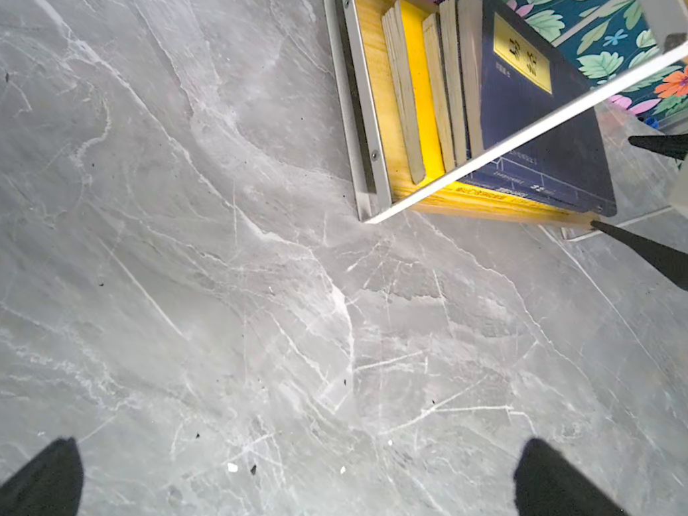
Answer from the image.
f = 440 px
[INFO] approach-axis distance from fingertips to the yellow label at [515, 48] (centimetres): 30.5
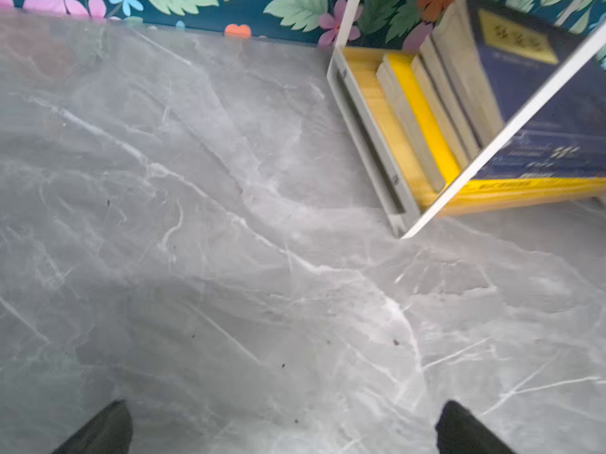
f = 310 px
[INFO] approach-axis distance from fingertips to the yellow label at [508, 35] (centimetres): 24.3
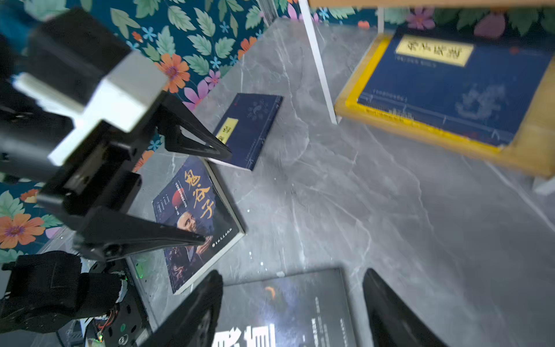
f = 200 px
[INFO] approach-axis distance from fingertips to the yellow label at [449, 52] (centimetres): 24.6
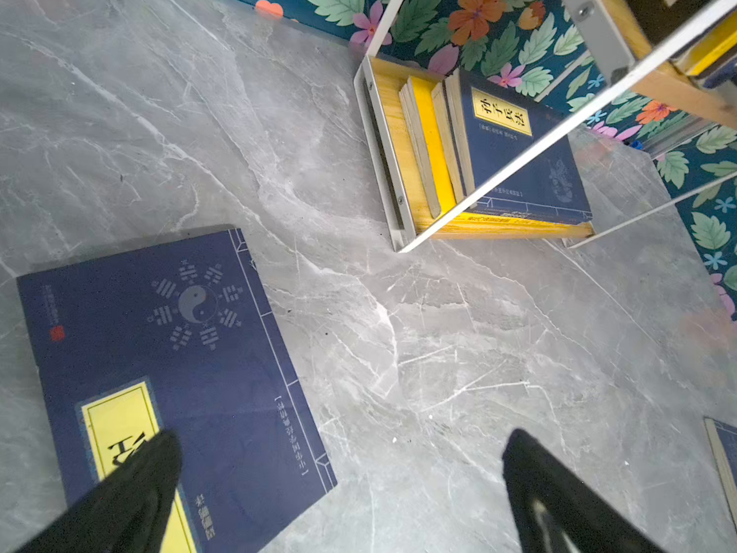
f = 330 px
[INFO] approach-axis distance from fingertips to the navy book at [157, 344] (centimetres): 10.2
